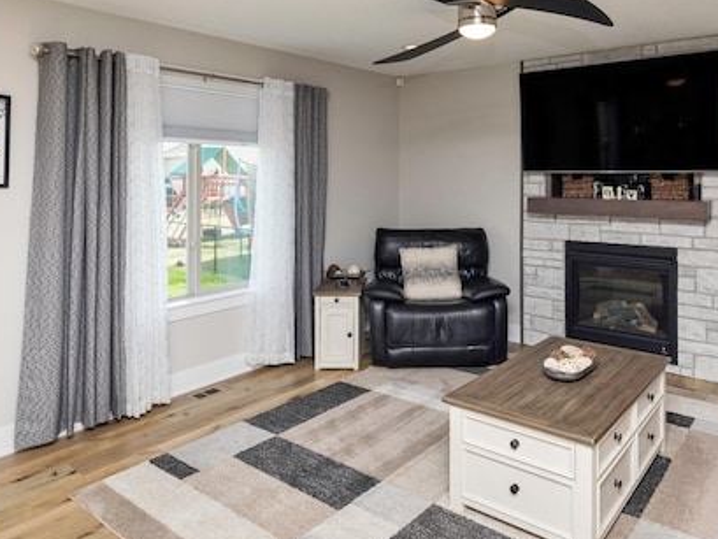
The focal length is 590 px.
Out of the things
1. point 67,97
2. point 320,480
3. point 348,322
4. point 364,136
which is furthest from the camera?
point 364,136

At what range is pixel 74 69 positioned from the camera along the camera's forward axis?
11.4ft

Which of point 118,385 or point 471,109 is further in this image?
point 471,109

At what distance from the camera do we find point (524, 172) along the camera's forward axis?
4927 mm

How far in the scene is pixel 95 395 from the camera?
12.0 ft

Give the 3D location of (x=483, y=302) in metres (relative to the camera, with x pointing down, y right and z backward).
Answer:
(0.26, 0.97, -4.47)

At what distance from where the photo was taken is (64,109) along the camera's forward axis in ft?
11.3

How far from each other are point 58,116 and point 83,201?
0.47 meters

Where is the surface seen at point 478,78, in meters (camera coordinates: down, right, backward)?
(-1.71, 1.07, -5.17)

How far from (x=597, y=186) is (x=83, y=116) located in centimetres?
361

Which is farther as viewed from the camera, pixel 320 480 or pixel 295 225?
pixel 295 225

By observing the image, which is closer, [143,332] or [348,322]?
[143,332]

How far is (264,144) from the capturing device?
450 cm

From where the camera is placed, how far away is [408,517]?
99.7 inches

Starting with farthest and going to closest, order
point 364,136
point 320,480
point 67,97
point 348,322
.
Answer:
point 364,136 > point 348,322 > point 67,97 > point 320,480

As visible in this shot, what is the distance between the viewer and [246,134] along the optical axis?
14.7 ft

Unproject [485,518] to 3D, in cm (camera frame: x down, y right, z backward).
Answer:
(107, 54, -247)

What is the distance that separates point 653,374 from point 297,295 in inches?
113

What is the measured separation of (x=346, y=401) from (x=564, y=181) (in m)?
2.55

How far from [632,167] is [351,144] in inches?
94.8

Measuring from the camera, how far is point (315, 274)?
4.93 meters

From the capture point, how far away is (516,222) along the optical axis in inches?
198

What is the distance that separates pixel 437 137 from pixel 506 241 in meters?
1.21
